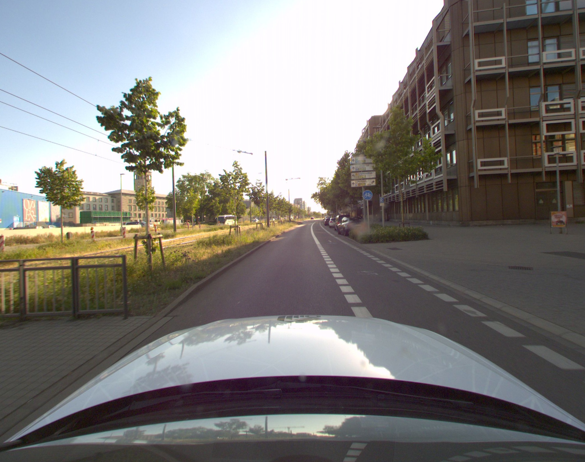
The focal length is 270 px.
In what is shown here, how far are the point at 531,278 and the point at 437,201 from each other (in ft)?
81.3

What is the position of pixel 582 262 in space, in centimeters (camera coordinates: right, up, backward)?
(801, -84, -731)

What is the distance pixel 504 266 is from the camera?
739 centimetres

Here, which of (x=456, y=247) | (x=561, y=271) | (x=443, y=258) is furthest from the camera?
(x=456, y=247)

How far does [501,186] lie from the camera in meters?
22.1

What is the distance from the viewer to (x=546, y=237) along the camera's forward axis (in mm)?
13029

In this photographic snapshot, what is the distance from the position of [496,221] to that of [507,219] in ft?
2.80

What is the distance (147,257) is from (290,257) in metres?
4.73

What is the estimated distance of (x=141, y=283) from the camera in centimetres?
598

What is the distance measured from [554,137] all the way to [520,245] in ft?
60.2

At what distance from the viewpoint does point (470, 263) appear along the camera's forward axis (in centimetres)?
801

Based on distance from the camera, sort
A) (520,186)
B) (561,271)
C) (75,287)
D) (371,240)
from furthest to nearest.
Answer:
(520,186), (371,240), (561,271), (75,287)

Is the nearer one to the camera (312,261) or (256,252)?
(312,261)

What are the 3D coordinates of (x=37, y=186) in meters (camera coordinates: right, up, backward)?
(-16.14, 2.78, -16.95)

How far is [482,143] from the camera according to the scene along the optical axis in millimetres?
22075

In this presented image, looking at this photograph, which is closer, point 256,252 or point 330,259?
point 330,259

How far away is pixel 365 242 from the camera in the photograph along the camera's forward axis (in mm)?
15976

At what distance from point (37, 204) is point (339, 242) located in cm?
6897

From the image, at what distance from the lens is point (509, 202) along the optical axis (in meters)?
22.1

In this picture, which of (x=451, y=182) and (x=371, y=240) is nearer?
(x=371, y=240)

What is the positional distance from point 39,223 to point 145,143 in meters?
62.4

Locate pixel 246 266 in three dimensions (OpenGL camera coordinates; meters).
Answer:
(-1.41, -1.06, -8.31)

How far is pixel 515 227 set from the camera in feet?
63.1
